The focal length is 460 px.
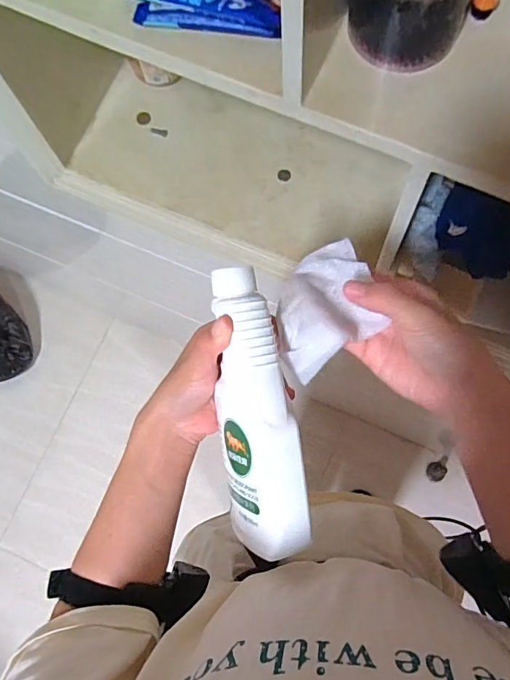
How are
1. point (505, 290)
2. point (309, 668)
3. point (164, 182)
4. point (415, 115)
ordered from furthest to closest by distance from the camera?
point (164, 182)
point (505, 290)
point (415, 115)
point (309, 668)

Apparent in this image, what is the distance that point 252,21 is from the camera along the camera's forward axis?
0.45 metres

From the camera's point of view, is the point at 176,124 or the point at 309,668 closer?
the point at 309,668

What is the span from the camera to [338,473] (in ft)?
4.41

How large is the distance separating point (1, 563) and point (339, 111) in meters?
1.46

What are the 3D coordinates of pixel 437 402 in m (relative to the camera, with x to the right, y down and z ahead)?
(0.128, 0.047, 0.306)

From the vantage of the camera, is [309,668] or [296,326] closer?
[309,668]

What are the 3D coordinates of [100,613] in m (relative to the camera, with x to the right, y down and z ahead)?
(-0.111, 0.201, 0.307)

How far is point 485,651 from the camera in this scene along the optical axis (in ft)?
0.72

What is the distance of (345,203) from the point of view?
2.290 ft

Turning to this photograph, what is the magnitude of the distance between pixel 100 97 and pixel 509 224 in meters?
0.59

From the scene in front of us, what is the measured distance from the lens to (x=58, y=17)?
0.50m

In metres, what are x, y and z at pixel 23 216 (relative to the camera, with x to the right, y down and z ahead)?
(-0.689, -0.334, 1.562)

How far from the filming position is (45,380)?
1.48 meters

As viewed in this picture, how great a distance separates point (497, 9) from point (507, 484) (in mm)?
412

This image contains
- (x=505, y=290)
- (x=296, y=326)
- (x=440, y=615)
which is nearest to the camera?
(x=440, y=615)

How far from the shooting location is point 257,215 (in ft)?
2.28

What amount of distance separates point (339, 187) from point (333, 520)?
18.57 inches

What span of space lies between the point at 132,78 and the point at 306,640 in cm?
78.8

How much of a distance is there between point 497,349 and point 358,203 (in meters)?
0.28

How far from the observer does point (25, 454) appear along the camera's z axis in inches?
55.52

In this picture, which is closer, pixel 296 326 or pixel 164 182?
pixel 296 326

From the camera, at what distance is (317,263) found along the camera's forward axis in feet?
1.14
